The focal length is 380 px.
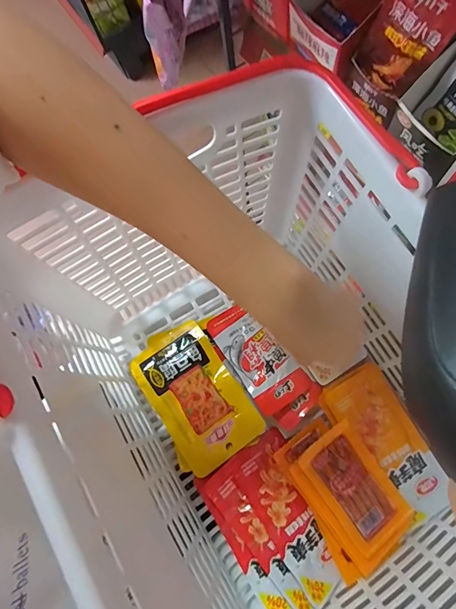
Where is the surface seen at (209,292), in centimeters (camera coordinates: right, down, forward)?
(-2.1, -1.4, 47.3)

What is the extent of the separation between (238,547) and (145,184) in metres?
0.36

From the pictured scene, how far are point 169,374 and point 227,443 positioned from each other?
0.312 ft

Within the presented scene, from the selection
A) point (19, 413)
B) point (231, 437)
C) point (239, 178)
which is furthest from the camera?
point (231, 437)

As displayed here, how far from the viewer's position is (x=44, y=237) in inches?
12.31

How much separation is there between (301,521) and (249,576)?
74 mm

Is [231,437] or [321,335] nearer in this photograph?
[321,335]

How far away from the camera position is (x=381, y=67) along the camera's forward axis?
354mm

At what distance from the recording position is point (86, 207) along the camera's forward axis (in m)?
0.31

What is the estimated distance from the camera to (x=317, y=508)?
38.0cm

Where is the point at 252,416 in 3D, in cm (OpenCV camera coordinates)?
(2.8, 12.1, 41.9)

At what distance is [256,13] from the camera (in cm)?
43.0

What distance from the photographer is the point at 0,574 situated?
0.806 ft

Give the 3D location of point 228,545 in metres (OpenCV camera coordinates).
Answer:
(0.002, 0.247, 0.404)

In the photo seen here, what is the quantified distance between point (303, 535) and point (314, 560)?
2.4cm

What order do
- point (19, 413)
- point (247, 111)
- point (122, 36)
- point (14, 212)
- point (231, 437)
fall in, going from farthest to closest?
point (122, 36)
point (231, 437)
point (247, 111)
point (14, 212)
point (19, 413)

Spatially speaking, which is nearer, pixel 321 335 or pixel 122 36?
pixel 321 335

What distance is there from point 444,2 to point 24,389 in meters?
0.42

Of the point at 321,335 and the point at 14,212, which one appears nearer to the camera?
the point at 321,335

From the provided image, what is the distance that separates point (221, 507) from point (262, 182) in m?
0.33

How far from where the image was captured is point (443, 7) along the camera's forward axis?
11.59 inches

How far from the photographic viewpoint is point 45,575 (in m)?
0.28

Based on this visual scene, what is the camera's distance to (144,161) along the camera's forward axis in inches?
8.99
